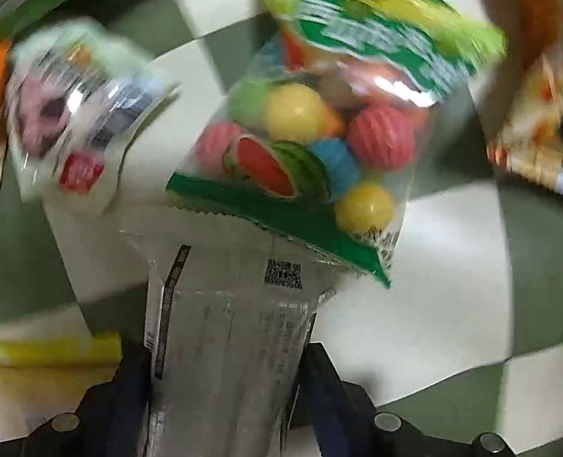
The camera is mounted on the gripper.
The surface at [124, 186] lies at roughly 13.0cm from the camera.
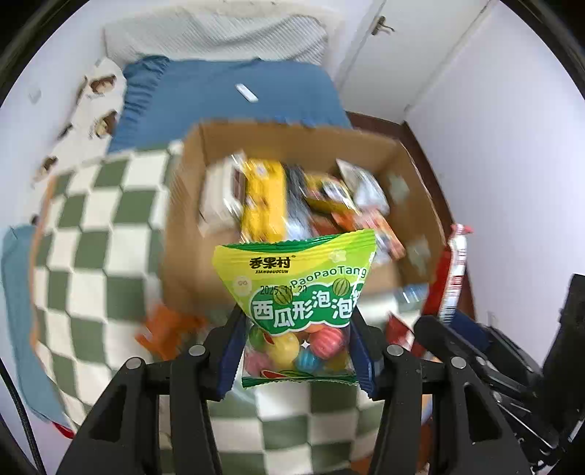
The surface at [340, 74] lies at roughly 136.2cm from the camera.
